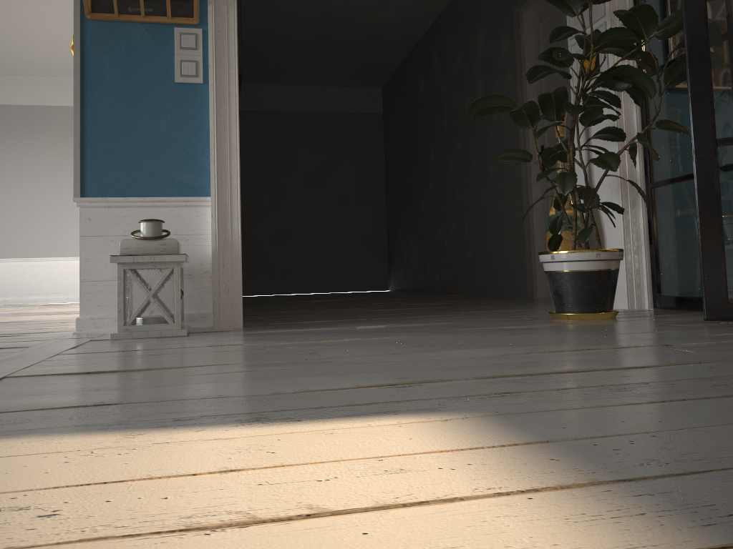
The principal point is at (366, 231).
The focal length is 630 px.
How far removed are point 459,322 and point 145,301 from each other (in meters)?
1.30

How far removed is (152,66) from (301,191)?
6155 millimetres

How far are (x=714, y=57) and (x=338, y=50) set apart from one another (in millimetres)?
5896

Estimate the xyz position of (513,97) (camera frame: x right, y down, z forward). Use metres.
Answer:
(1.18, -1.07, 5.08)

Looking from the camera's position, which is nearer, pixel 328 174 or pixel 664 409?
pixel 664 409

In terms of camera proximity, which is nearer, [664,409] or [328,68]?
[664,409]

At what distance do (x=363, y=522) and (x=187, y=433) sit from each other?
16.8 inches

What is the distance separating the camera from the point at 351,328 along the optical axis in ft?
8.68

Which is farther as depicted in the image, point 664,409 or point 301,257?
point 301,257

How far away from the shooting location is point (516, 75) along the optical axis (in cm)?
502

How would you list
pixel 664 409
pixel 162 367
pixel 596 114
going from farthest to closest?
pixel 596 114
pixel 162 367
pixel 664 409

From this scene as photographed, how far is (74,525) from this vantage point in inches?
22.0

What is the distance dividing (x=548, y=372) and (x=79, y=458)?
2.93 feet

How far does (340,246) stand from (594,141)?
19.2 ft

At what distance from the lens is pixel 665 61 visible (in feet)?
10.4

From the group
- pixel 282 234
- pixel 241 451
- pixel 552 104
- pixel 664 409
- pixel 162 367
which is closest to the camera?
pixel 241 451

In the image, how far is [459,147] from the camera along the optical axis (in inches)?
248

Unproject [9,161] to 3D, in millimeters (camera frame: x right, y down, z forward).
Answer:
(-4657, -916, 8265)

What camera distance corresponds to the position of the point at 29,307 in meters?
6.98

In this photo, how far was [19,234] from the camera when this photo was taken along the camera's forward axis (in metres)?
8.22

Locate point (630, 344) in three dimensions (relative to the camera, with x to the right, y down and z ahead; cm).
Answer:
(72, 31, 172)

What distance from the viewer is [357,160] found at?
9.25m

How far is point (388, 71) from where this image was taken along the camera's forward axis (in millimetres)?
8654
